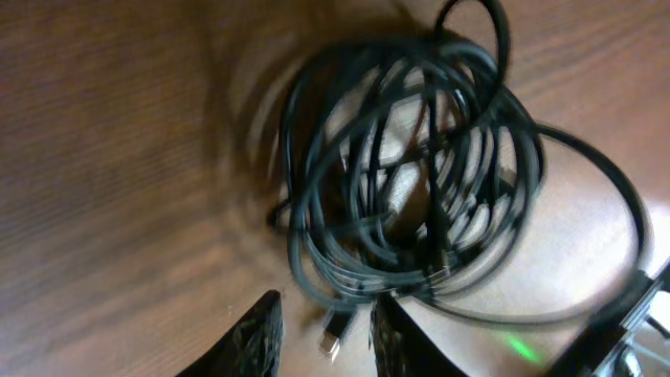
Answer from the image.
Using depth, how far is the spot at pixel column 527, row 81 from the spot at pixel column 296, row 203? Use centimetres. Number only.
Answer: 14.3
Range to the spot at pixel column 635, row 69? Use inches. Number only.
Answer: 9.6
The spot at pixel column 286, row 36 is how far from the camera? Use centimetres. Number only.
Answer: 10.5
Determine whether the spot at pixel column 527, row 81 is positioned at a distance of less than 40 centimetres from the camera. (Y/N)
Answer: Y
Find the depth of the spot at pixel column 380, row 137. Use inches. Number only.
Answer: 5.2
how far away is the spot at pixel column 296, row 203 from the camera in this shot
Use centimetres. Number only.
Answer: 12.0
